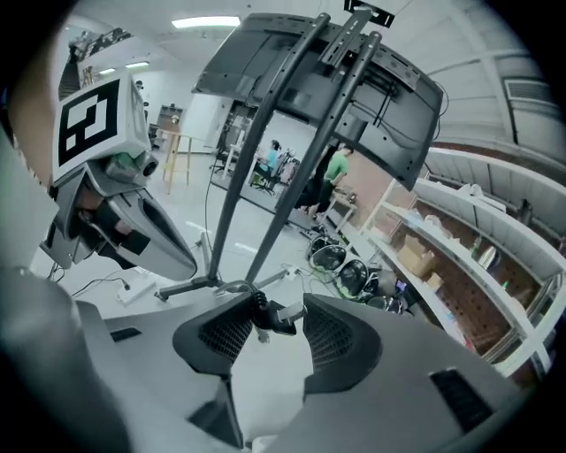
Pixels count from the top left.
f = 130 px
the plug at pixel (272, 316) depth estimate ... 9.5 centimeters
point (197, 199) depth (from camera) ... 152.1 centimeters
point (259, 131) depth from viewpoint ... 38.3 centimeters
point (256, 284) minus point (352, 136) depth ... 38.9 centimeters
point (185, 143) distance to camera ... 299.0 centimeters
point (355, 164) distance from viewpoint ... 325.4 centimeters
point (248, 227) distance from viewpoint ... 152.5 centimeters
